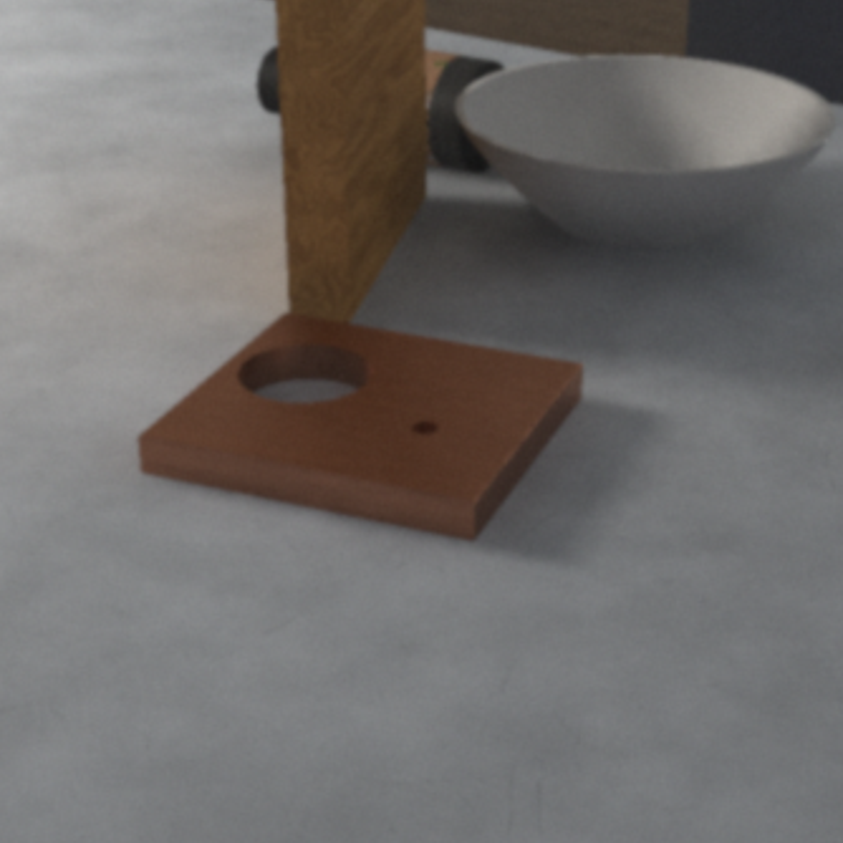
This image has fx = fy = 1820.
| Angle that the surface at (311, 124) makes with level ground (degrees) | 90 |
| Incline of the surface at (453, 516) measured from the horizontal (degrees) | 90 |
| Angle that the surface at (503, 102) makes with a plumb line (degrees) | 35 |
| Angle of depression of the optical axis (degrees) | 27 |
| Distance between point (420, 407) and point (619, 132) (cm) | 26.0 |
